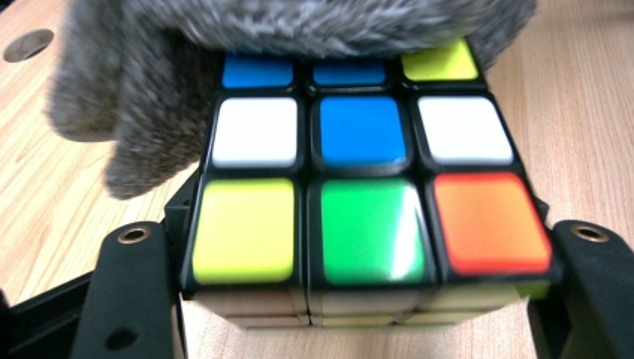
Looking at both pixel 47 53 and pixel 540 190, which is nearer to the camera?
pixel 540 190

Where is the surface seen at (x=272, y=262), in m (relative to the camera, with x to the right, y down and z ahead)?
(-0.008, 0.015, 0.060)

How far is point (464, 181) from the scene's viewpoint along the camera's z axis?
0.066 meters

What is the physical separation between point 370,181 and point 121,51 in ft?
0.226

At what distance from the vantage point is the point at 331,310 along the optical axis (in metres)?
0.070

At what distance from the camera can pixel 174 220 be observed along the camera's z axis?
0.081 m

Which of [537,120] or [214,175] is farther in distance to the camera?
[537,120]

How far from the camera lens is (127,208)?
0.649ft

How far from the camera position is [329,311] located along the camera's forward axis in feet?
0.237

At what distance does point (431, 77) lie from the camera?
79 mm

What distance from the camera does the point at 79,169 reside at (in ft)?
0.723

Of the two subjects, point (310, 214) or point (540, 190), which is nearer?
point (310, 214)

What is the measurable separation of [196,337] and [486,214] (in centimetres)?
14.6

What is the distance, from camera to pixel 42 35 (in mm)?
322

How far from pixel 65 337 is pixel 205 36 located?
7.6 centimetres

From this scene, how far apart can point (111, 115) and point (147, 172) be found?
0.075ft

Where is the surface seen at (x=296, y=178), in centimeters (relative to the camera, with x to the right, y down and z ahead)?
(-0.4, 0.0, 6.9)

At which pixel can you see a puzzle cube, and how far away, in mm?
(367, 186), 68 mm
